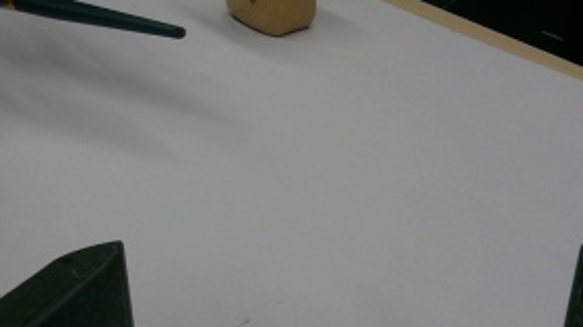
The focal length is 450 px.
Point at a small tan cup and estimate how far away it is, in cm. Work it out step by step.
Location: (271, 7)
Endpoints: (228, 9), (315, 9)
Apparent size = 315 − 228 = 87 px
Real size ≈ 7.9 cm
Depth = focal length × real size ÷ apparent size = 450 × 7.9 ÷ 87 = 40.9 cm
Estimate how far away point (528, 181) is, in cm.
28.8
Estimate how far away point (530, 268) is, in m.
0.23
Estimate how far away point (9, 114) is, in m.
0.28
